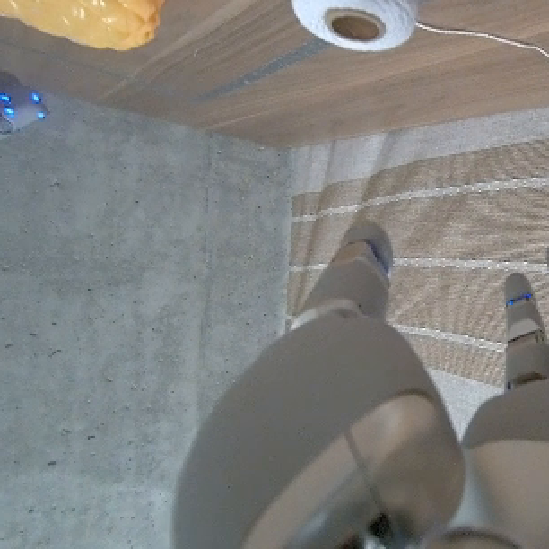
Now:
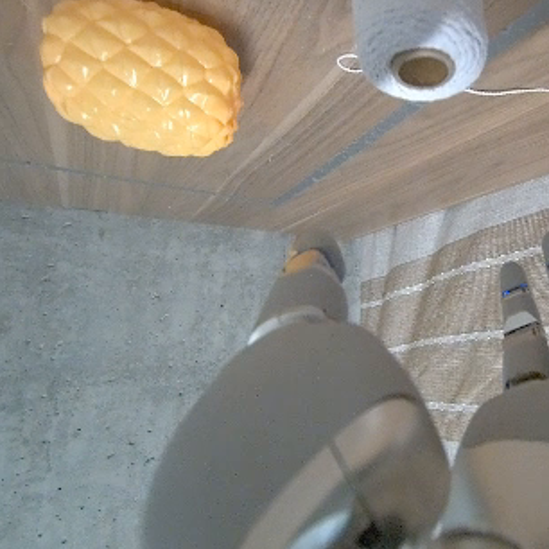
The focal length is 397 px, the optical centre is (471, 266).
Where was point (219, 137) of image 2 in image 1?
[140, 33]
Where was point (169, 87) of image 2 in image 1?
out of view
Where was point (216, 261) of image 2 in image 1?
[128, 152]
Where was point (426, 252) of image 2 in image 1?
[363, 173]
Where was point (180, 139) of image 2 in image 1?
[93, 30]
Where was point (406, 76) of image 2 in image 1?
[339, 27]
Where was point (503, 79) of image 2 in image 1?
[447, 18]
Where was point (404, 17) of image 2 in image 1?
out of view
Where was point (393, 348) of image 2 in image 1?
[325, 265]
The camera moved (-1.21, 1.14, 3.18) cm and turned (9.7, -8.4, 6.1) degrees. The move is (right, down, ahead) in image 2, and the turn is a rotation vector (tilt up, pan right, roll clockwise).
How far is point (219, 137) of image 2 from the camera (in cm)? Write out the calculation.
In image 1: (140, 33)
Lens distortion: small, but non-square pixels can throw off triangulation
Depth: about 26.6 cm
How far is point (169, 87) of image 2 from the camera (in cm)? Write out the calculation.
In image 1: out of view, so can't triangulate
Depth: about 23.5 cm
